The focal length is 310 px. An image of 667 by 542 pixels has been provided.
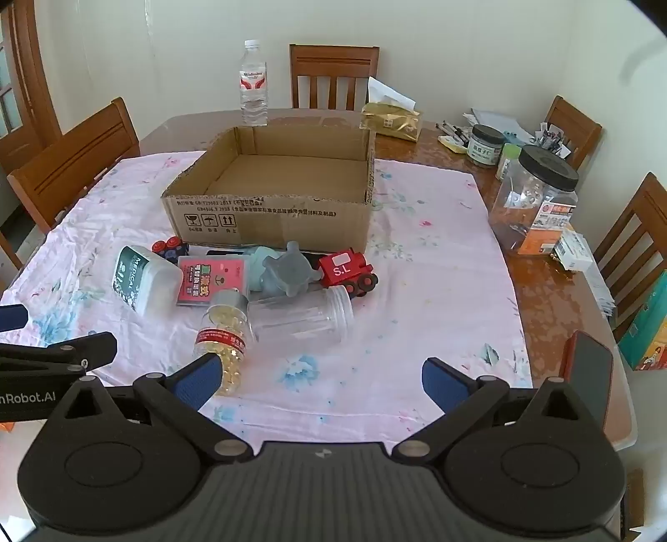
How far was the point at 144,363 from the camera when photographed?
27.2 centimetres

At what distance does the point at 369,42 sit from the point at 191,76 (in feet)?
2.832

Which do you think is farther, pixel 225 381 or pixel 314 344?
pixel 314 344

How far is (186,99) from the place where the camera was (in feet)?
4.152

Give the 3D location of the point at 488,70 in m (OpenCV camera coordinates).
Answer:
(0.764, -0.994, 1.024)

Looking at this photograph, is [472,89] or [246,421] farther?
[472,89]

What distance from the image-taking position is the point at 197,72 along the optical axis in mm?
1158

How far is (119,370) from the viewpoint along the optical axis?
0.263 m

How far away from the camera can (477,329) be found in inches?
11.98

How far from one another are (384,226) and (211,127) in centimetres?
55.2

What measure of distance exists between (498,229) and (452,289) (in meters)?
0.149

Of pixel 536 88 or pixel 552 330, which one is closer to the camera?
pixel 552 330

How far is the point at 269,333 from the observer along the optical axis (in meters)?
0.300

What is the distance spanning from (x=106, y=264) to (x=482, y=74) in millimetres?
1566

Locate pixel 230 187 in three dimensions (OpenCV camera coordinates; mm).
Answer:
(-143, -152, 450)

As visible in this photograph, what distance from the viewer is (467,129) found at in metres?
0.668

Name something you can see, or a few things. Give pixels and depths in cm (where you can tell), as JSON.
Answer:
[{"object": "clear empty jar", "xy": [304, 315]}, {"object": "red toy train", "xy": [348, 271], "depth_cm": 31.1}]

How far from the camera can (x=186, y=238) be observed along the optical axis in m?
0.376
